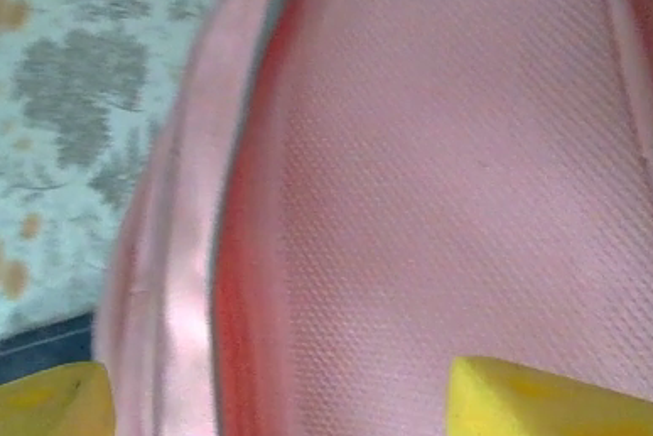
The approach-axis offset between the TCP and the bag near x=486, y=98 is 8.1 centimeters.
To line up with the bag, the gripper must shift right.
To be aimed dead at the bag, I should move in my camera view up.
